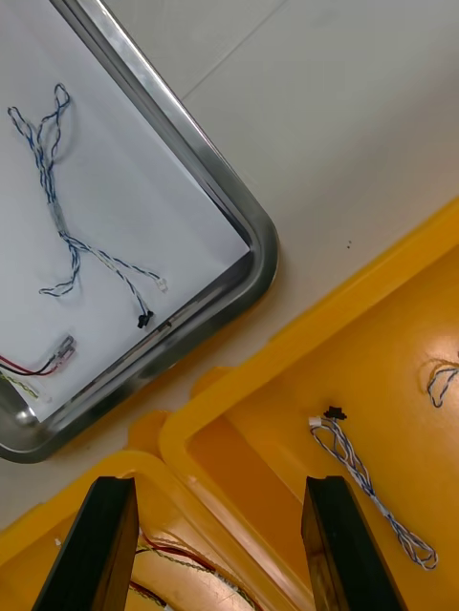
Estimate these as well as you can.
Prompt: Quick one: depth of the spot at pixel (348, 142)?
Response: That's 23.3cm.

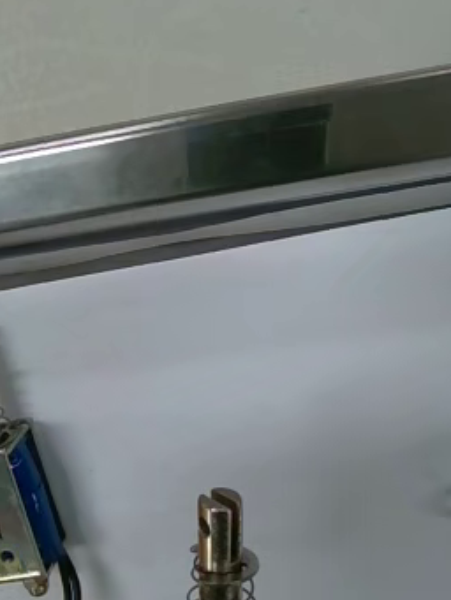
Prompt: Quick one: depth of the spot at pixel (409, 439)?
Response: That's 14.4cm.

